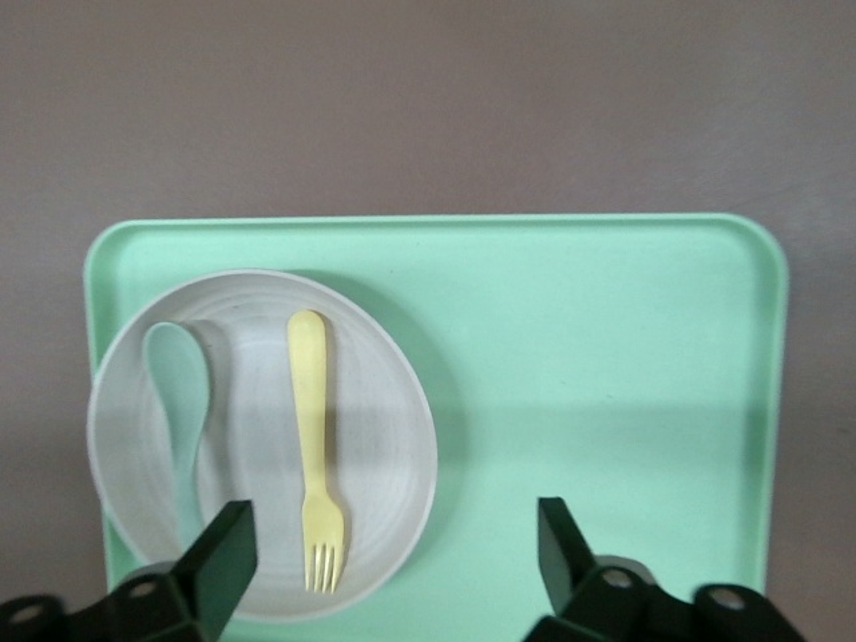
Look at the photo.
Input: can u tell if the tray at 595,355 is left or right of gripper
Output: right
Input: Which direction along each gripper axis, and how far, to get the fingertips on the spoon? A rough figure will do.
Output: 131 millimetres left / 22 millimetres up / 131 millimetres forward
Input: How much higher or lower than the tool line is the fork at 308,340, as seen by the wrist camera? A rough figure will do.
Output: 36 millimetres up
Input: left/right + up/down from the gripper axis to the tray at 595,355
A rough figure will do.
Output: 100 millimetres right / 29 millimetres up
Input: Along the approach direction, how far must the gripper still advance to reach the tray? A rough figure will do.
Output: 117 millimetres
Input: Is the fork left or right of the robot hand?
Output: left
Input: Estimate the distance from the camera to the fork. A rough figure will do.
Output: 285 millimetres
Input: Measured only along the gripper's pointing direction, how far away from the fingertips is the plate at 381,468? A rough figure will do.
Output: 128 millimetres
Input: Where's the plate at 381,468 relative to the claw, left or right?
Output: left
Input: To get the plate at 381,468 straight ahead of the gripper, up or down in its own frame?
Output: down
